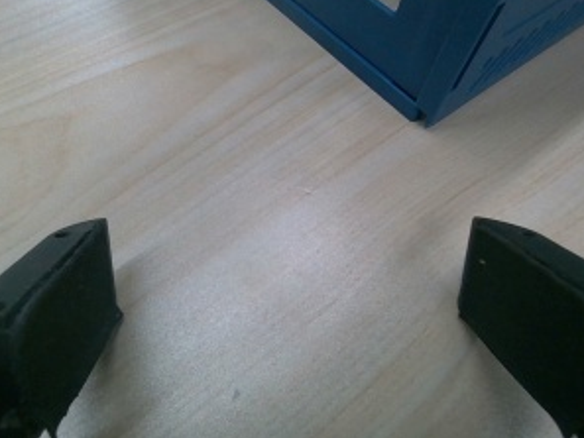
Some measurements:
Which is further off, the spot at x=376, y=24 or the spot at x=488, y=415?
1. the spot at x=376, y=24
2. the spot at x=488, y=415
1
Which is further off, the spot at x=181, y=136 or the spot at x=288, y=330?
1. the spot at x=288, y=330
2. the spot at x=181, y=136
2
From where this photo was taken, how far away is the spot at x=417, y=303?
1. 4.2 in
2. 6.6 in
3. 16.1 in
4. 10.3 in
1
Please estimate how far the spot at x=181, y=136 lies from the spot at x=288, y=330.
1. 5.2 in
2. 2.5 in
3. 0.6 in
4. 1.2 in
2
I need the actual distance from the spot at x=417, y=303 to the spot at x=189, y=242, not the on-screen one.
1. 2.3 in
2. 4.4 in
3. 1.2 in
1
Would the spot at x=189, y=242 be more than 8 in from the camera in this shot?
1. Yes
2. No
2
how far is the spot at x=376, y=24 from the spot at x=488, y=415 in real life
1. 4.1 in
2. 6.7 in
1
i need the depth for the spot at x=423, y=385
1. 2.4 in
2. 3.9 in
2
